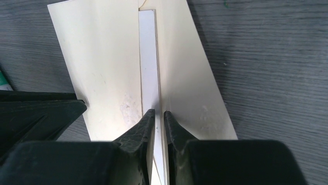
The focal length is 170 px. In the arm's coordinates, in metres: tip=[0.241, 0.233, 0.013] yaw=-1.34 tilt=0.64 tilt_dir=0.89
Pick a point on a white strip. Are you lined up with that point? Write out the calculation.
White strip: pixel (149, 58)
Going straight down, the gripper lands at: (159, 113)
Error right in the picture ≈ -0.007 m
Error up in the picture ≈ 0.049 m
Picture right, in the arm's axes = (cos(yaw), sin(yaw)) = (cos(-1.34), sin(-1.34)) = (0.229, -0.973)
Picture up, in the arm's axes = (-sin(yaw), cos(yaw)) = (0.973, 0.229)
Move = error right · picture right + error up · picture up = -0.007 · (0.229, -0.973) + 0.049 · (0.973, 0.229) = (0.046, 0.018) m
New position = tip + move = (0.241, 0.233) + (0.046, 0.018) = (0.287, 0.251) m
Distance to move = √(0.046² + 0.018²) = 0.049 m
Lined up (within 0.02 m)? 0.049 ≥ 0.02, so no
